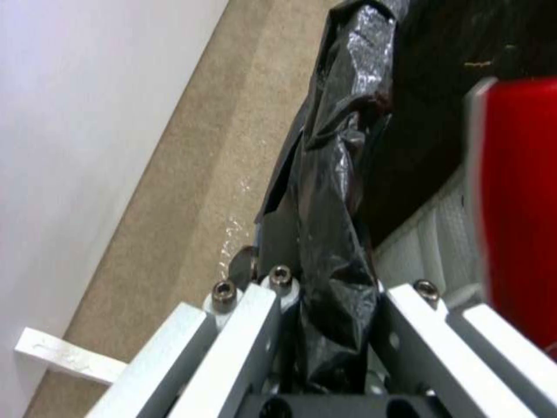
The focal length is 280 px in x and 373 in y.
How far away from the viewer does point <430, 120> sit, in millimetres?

Approximately 185mm.

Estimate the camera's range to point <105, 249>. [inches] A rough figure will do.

Approximately 21in.

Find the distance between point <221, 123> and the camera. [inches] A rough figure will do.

Approximately 28in.

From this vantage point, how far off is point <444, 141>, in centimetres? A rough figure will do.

Approximately 20cm.

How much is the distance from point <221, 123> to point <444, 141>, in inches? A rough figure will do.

Approximately 24in.

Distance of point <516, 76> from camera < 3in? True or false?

False.

